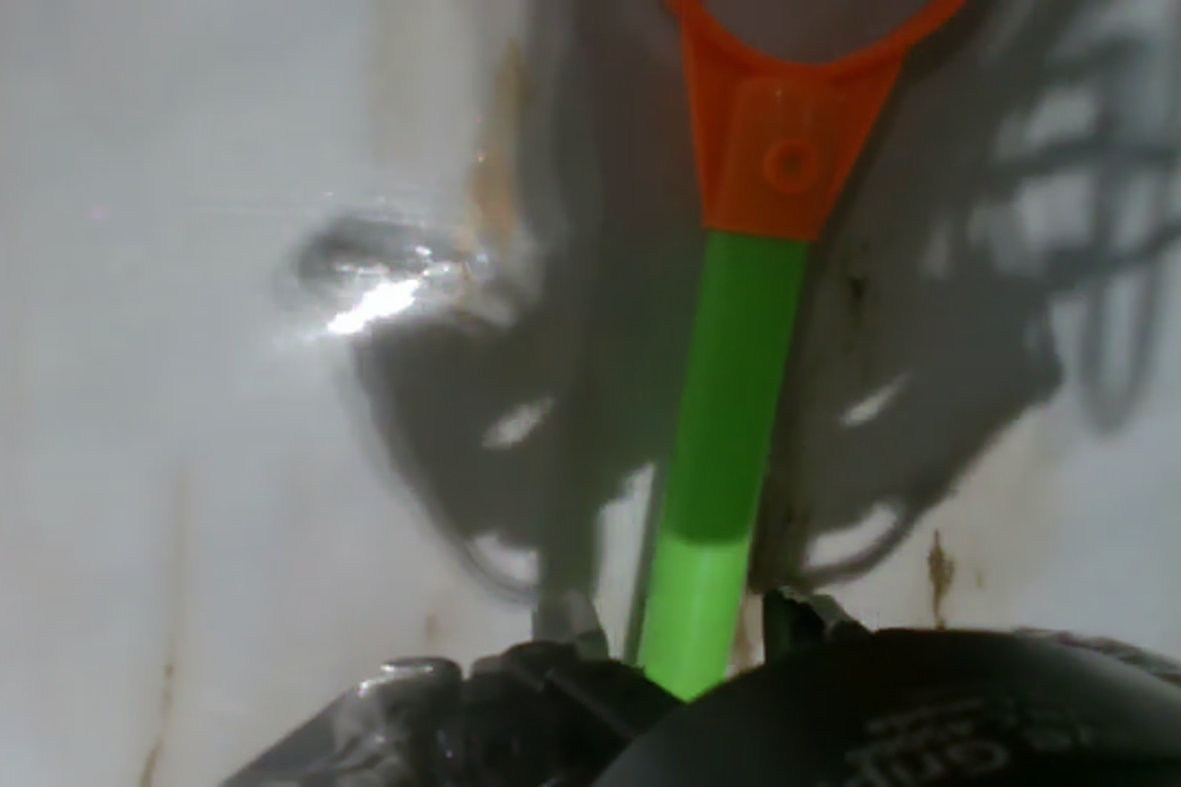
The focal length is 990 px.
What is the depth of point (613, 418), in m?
0.210
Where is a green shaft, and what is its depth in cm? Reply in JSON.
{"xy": [753, 265], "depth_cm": 17.3}
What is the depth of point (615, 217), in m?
0.195
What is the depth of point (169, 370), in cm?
20.2
